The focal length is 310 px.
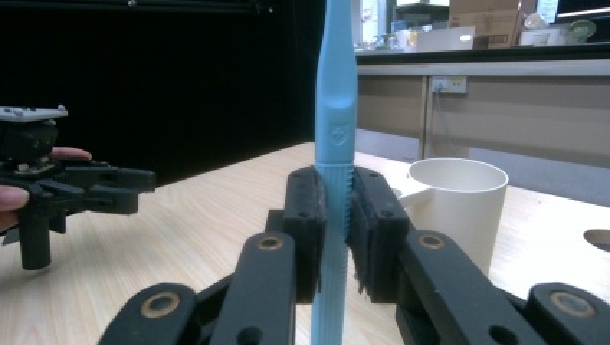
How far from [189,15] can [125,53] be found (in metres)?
0.180

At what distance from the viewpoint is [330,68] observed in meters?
0.076

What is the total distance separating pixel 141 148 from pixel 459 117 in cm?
143.9

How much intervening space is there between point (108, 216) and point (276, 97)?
661 mm

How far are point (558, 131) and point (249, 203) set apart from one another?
1.477 m

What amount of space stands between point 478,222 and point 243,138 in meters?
0.790

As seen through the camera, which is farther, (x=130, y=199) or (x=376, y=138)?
(x=376, y=138)

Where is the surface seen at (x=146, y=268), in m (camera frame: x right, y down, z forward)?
(-0.165, 0.100, 0.324)

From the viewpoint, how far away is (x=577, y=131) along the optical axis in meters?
1.286

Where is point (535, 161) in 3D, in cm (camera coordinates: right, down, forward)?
(106.1, -4.8, 142.3)

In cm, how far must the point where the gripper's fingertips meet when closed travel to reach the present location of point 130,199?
24.6

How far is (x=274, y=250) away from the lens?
0.064 meters

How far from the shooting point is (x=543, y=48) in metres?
1.208

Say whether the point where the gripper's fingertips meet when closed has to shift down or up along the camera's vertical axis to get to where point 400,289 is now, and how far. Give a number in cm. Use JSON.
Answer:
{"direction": "down", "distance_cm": 2.1}

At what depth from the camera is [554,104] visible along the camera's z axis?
1.302 m

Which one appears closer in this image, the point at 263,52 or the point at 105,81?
the point at 105,81

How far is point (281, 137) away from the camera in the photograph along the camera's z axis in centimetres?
103.4

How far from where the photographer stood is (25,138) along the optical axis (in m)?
0.286

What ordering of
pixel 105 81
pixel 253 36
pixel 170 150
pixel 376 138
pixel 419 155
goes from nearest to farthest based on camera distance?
pixel 105 81, pixel 170 150, pixel 253 36, pixel 419 155, pixel 376 138

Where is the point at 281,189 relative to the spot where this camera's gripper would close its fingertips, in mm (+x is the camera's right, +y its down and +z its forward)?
(-45, 20, 373)

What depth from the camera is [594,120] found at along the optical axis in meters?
1.238

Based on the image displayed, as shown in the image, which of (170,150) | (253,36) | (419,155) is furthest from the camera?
(419,155)

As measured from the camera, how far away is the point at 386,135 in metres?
1.845

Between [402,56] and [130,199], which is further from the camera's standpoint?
[402,56]

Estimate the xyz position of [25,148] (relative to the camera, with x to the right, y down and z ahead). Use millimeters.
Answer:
(-259, -22, 288)

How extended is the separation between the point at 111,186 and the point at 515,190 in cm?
51.5

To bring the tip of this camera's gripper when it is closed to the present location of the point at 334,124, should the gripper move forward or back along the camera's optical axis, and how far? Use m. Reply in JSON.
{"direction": "back", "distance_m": 0.034}
